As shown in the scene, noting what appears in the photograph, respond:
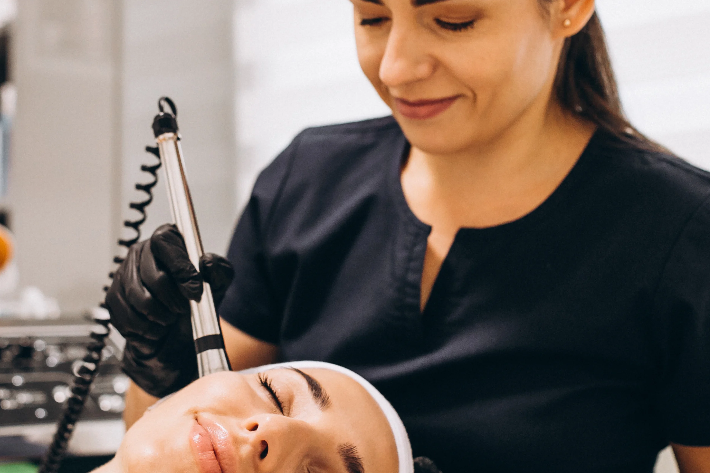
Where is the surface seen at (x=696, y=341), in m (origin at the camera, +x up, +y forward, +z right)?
(-0.11, 1.06, 0.36)

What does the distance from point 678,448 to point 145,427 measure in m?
0.60

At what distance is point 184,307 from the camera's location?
107cm

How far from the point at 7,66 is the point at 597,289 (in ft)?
7.55

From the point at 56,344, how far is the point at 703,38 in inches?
47.0

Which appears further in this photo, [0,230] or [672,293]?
[0,230]

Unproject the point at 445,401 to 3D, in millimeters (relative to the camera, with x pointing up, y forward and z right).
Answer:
(-192, 1132, 102)

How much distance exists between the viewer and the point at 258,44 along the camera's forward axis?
7.48ft

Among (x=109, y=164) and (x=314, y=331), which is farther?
(x=109, y=164)

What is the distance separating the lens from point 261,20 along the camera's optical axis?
2.27m

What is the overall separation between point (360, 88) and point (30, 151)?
0.87 meters

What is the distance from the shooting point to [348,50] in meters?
2.09

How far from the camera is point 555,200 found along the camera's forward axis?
1144 mm

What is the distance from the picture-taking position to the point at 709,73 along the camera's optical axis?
1.61 metres

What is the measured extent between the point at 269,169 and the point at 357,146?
0.14 metres

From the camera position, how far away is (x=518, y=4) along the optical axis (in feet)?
3.39

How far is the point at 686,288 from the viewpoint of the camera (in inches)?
42.0

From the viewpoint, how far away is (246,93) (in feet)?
7.53

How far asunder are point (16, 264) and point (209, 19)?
2.56 feet

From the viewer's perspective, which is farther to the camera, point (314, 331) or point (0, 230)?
point (0, 230)

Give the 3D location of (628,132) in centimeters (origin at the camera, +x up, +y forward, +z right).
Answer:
(13, 121, 33)
